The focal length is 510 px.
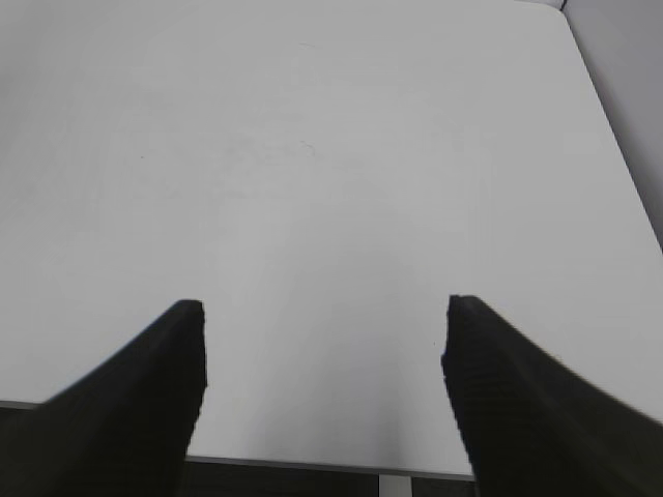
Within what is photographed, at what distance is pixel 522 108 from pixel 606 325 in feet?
0.84

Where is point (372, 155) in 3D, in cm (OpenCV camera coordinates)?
(3.7, -7.1, 48.7)

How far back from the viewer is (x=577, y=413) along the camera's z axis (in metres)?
0.07

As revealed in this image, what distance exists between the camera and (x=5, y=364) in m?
0.34

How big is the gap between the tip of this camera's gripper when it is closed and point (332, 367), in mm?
247

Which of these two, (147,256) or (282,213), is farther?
(282,213)

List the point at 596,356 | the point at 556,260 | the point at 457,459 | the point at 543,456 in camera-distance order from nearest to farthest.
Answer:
1. the point at 543,456
2. the point at 457,459
3. the point at 596,356
4. the point at 556,260

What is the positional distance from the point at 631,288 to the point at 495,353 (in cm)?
39.5

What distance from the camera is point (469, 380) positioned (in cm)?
10.6

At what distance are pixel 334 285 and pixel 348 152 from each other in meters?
0.15

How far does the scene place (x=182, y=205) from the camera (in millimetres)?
431

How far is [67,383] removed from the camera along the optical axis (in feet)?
1.10

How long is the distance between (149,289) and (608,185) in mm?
425

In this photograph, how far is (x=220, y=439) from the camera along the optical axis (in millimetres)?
323

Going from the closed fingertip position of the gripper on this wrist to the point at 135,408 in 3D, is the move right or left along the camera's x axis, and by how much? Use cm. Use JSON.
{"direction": "left", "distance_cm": 3.0}

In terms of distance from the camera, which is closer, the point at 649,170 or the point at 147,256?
the point at 147,256

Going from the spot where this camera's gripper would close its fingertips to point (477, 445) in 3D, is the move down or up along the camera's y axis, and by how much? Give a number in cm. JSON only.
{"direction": "down", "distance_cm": 1.8}

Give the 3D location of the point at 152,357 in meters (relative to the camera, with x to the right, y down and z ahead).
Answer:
(-0.032, 0.023, 0.090)

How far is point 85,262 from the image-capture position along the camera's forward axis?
39.0 cm

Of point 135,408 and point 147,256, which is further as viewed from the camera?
point 147,256

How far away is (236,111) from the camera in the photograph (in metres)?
0.51

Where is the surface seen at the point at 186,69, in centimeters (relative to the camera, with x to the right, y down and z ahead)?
(-15.5, -16.8, 53.8)

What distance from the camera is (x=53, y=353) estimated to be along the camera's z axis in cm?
34.6

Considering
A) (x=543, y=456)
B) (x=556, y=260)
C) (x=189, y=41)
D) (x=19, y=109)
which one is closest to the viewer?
(x=543, y=456)

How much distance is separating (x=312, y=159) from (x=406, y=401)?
0.769 feet

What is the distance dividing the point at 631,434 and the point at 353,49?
0.57 metres

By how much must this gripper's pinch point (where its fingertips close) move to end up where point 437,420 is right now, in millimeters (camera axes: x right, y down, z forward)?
(71, 103, 221)
